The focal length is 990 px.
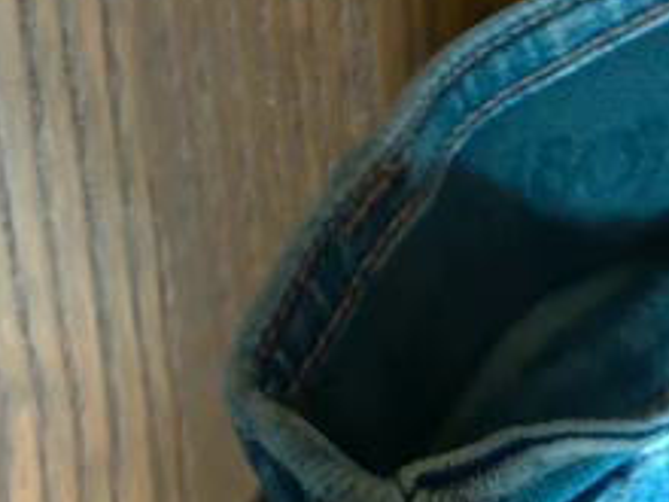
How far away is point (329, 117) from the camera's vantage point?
0.505 ft

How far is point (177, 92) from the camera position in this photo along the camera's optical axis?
14.9 cm

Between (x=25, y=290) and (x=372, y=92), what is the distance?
0.207 ft

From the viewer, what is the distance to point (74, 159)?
151mm

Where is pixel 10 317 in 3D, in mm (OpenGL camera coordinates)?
(-52, -10, -161)

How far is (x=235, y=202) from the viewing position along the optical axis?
0.158 m

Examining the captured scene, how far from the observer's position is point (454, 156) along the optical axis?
14.2 cm

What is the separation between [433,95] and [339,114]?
18mm

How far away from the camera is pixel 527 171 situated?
0.146 metres

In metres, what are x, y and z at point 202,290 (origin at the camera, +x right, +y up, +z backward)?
(-0.021, -0.006, -0.164)

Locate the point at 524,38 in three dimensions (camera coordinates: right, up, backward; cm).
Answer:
(2.8, 3.2, -14.4)

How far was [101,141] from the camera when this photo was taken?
0.495 feet

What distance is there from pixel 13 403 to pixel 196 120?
0.058 metres

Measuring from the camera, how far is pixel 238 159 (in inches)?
6.11

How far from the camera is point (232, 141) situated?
154mm

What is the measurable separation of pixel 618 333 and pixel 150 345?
0.076m
